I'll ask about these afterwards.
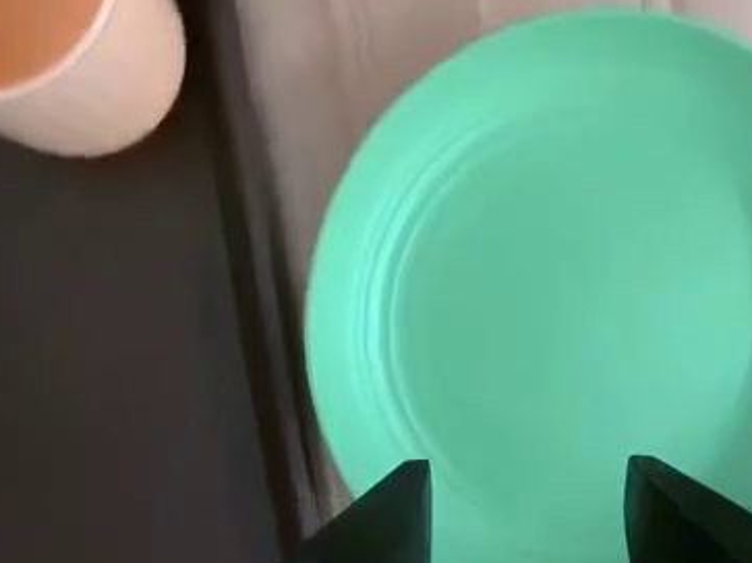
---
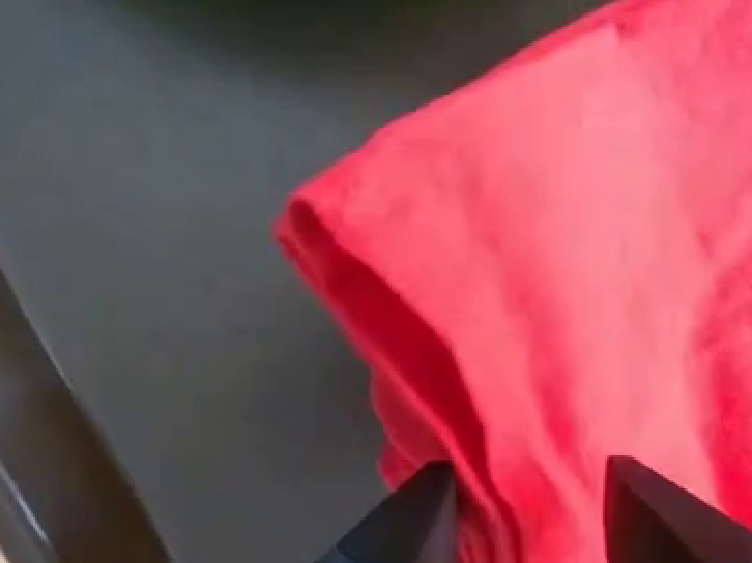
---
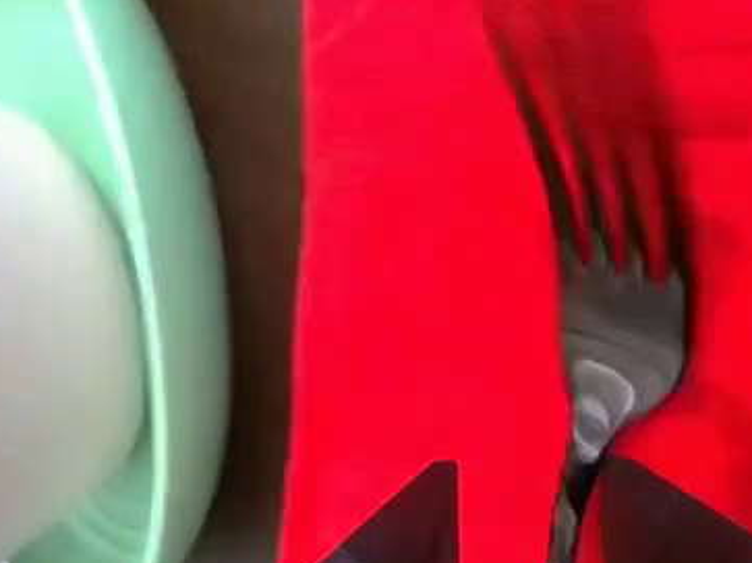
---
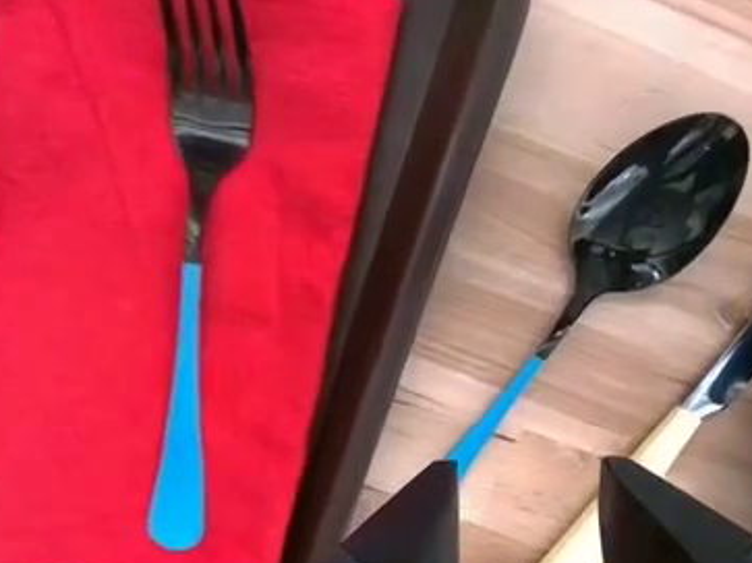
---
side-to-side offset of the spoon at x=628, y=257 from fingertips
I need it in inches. 1.7 in to the right, more or less.
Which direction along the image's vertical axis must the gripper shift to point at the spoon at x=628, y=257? In the picture, up.
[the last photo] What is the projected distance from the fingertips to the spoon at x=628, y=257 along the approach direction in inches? I'd say 4.8 in.
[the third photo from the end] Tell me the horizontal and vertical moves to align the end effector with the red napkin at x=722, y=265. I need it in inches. Adjust 1.7 in to the right and 1.1 in up.
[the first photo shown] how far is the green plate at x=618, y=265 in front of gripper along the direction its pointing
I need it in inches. Close to 8.0 in.
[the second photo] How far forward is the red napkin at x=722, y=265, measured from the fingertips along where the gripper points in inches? Approx. 1.6 in.
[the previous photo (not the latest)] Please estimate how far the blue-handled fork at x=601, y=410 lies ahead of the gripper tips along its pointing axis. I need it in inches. About 0.3 in, forward only.
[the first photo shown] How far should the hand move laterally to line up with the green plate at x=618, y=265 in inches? That's 2.3 in to the right.
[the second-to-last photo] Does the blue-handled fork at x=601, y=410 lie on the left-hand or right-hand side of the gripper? The blue-handled fork at x=601, y=410? right.
